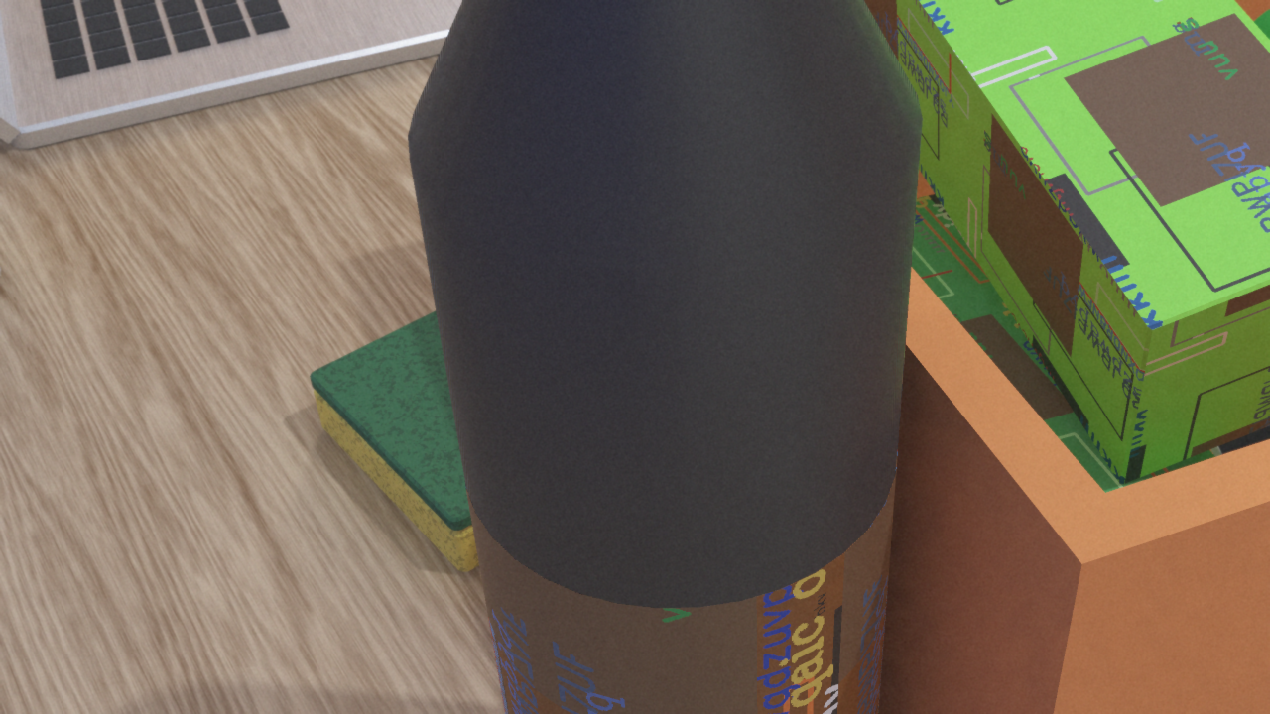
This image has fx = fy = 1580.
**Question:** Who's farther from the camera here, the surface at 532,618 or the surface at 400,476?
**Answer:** the surface at 400,476

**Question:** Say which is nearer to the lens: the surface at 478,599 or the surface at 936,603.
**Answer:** the surface at 936,603

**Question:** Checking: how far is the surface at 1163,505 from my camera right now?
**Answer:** 28.1 cm

